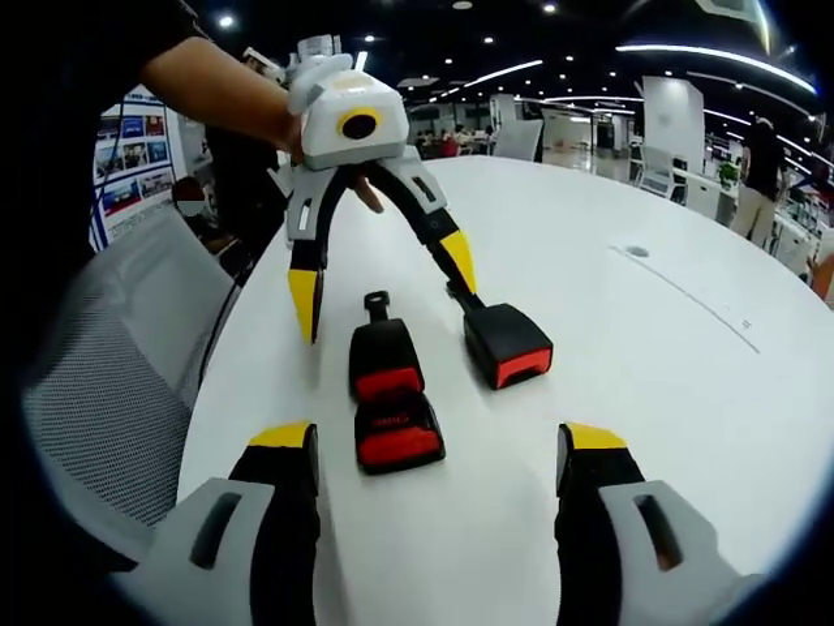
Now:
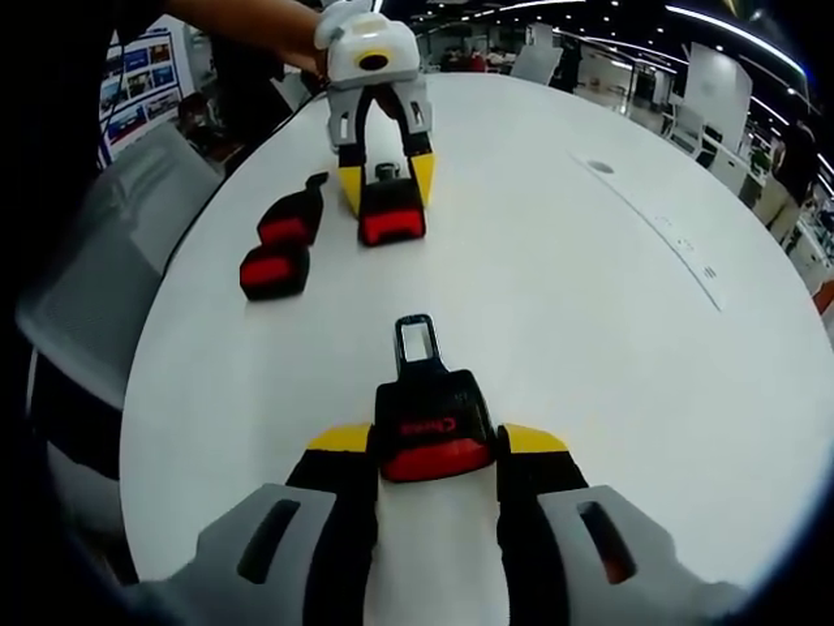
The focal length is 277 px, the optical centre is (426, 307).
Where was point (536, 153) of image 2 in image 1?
[579, 247]
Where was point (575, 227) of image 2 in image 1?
[652, 325]
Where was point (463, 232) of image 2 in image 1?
[577, 356]
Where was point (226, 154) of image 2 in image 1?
[221, 246]
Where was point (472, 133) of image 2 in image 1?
[511, 232]
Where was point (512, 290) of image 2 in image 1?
[641, 404]
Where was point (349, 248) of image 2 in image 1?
[473, 392]
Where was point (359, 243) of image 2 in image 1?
[481, 385]
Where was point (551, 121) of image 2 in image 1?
[566, 205]
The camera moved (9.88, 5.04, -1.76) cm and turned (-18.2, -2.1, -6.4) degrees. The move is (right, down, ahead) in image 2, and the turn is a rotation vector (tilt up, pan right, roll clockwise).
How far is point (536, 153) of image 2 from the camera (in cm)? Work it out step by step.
Match in image 1: (579, 247)
Lens distortion: too large to triangulate
Depth by eye: about 32.7 cm
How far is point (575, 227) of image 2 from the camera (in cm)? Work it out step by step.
Match in image 1: (652, 325)
Lens distortion: too large to triangulate
Depth by eye: about 21.6 cm
